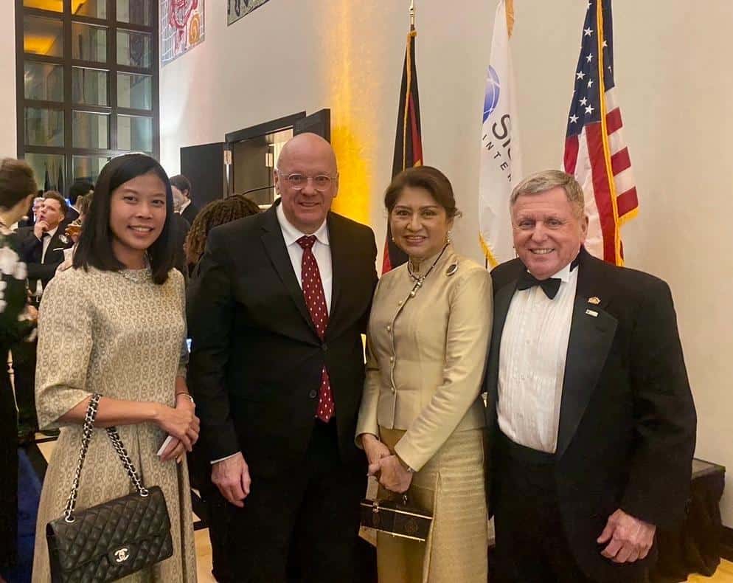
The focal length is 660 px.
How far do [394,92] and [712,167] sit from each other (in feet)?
9.17

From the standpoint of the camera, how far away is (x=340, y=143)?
600cm

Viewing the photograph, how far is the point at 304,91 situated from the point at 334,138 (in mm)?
766

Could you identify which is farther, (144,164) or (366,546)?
(366,546)

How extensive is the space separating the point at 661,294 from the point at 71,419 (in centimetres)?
144

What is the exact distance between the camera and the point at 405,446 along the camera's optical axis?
176 cm

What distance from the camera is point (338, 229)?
2.03 meters

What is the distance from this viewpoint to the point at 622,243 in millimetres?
3393

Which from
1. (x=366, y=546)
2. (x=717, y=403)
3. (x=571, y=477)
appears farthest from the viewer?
(x=717, y=403)

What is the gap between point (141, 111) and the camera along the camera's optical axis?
1016 centimetres

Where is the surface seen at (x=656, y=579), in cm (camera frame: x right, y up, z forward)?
(123, -122, 279)

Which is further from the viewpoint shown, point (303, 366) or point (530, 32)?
point (530, 32)

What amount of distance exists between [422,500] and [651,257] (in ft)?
6.80

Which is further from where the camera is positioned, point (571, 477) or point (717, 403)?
point (717, 403)

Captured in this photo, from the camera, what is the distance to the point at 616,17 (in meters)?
3.46

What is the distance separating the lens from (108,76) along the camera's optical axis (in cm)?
991

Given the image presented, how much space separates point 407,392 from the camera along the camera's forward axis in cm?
185

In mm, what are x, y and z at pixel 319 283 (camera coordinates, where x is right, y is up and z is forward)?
(-137, 23, 1931)

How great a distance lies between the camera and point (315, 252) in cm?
198

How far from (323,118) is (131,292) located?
4.57m

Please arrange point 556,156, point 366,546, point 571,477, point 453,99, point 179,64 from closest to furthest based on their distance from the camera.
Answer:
point 571,477, point 366,546, point 556,156, point 453,99, point 179,64

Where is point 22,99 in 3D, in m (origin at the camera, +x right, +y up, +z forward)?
(-4.78, 2.66, 9.16)

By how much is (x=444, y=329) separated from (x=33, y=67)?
962 cm
